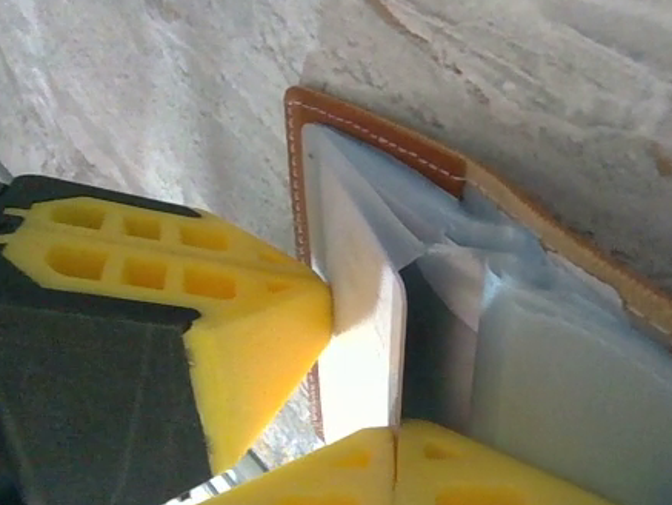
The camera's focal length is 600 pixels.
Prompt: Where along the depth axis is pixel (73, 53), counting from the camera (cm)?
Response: 25.6 centimetres

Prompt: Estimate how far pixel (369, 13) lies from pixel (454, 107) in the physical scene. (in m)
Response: 0.025 metres

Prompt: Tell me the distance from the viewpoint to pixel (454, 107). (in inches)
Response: 3.9 inches

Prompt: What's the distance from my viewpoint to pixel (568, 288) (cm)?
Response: 7.4 centimetres

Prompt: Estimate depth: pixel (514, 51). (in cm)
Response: 8.5 centimetres

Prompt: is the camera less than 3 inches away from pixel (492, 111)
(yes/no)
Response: No

